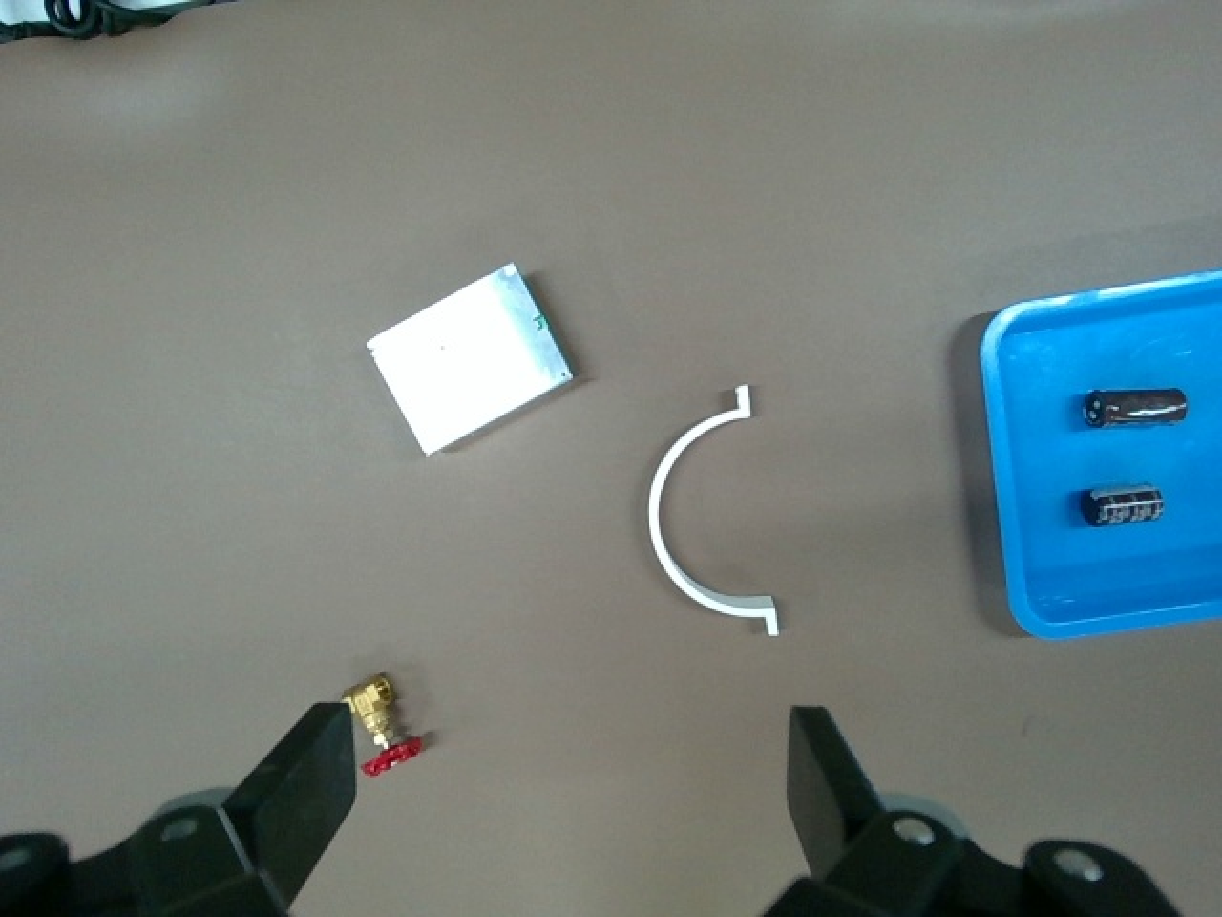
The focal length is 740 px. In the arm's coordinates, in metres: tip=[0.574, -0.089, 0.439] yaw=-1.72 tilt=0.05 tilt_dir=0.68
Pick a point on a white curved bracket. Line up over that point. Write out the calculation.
White curved bracket: pixel (745, 606)
Going straight down, the gripper lands at: (627, 513)
Gap right in the image ≈ 0.093 m
Gap up in the image ≈ -0.075 m
Image right, in the arm's axes = (cos(yaw), sin(yaw)) = (cos(-1.72), sin(-1.72)) = (-0.149, -0.989)
Image up, in the arm's axes = (-sin(yaw), cos(yaw)) = (0.989, -0.149)
Move = gap right × image right + gap up × image up = 0.093 × (-0.149, -0.989) + (-0.075) × (0.989, -0.149) = (-0.088, -0.081) m
Target = tip + move = (0.574, -0.089) + (-0.088, -0.081) = (0.486, -0.170) m
Length of the move = √((-0.088)² + (-0.081)²) = 0.120 m
Already lined up (within 0.02 m)? 0.120 ≥ 0.02, so no
